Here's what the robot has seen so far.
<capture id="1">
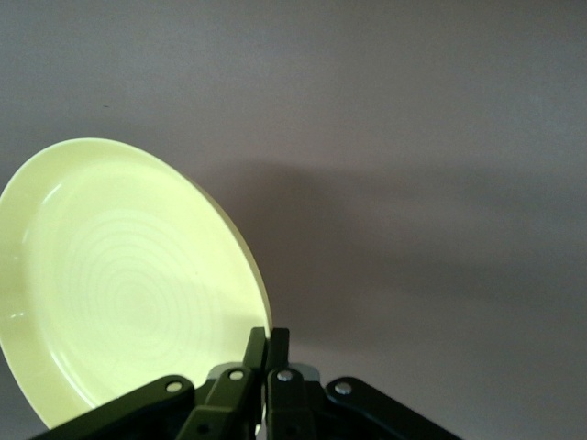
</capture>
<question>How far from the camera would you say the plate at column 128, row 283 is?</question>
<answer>Approx. 20.5 cm</answer>
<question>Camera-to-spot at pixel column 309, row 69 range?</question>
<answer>Approx. 31.2 cm</answer>
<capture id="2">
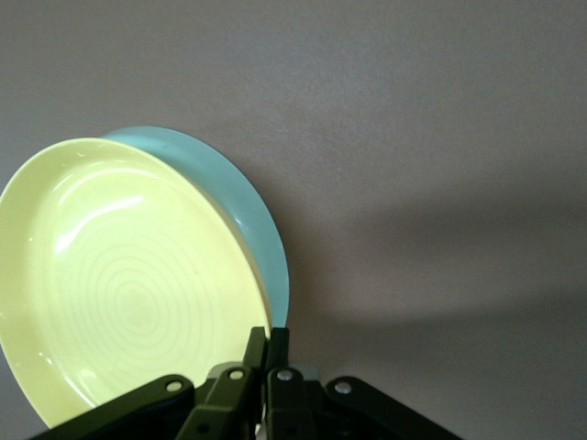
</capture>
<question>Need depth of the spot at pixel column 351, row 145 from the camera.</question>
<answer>Approx. 17.7 cm</answer>
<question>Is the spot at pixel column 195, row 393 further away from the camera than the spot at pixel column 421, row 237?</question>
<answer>No</answer>
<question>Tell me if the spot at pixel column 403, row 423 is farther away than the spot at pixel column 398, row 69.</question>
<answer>No</answer>
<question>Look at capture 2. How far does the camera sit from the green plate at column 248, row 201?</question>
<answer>Approx. 18.9 cm</answer>
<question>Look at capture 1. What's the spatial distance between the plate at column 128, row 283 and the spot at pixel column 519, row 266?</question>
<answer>Approx. 34.3 cm</answer>
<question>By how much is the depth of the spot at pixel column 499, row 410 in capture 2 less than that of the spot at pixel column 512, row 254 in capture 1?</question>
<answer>16.4 cm</answer>
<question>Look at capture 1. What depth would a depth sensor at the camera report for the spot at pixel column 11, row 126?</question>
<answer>Approx. 35.7 cm</answer>
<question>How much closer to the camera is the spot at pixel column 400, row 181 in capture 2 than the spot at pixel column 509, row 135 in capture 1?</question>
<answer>13.7 cm</answer>
